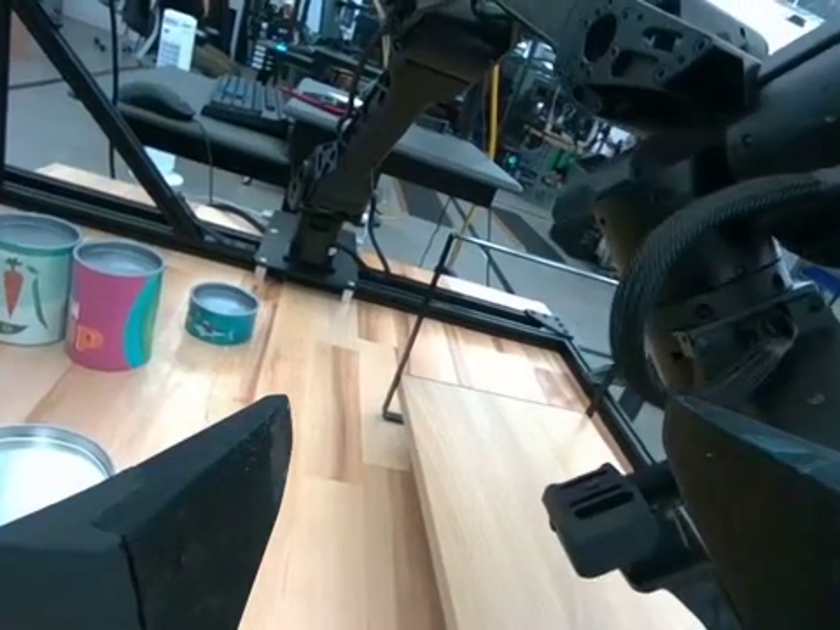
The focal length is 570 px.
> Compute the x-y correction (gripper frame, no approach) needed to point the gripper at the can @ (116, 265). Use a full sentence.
It's 0.256 m left and 0.058 m down in the gripper's frame.
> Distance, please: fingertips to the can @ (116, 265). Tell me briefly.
The can @ (116, 265) lies roughly 0.418 m from the fingertips.
